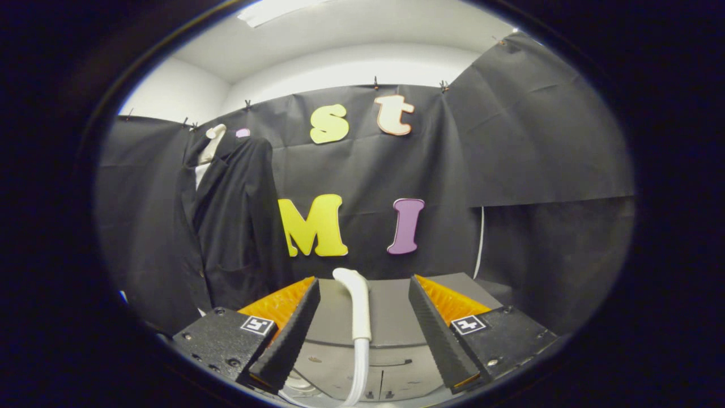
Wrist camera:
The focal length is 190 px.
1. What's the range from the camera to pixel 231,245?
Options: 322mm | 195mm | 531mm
322mm
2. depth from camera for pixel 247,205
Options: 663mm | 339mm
339mm
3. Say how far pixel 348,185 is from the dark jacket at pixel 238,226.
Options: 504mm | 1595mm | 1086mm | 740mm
504mm
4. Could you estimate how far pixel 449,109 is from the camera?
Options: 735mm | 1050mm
735mm
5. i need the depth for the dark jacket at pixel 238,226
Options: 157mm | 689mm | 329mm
329mm
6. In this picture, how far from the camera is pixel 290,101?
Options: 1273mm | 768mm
768mm
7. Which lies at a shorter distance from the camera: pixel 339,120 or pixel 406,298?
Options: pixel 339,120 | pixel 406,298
pixel 406,298
